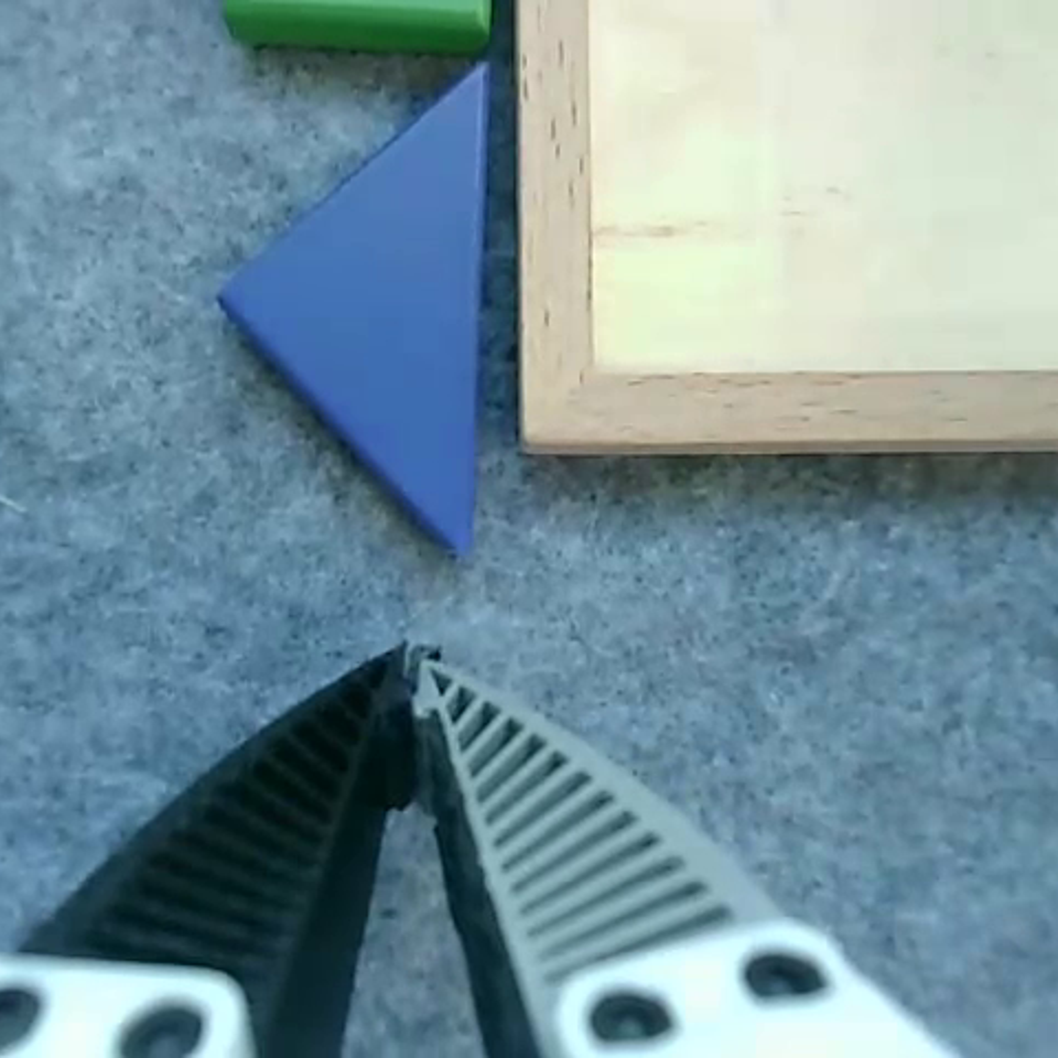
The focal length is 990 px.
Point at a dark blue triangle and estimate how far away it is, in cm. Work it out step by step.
Location: (389, 355)
Endpoints: (219, 299), (479, 308)
Apparent size = √((479 - 219)² + (308 - 299)²) = 260 px
Physical size ≈ 3.3 cm
Distance from the camera = focal length · physical size / apparent size = 990 · 3.3 / 260 = 12.6 cm
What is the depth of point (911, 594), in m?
0.135
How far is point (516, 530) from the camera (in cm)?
13.5
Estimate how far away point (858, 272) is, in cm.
13.6
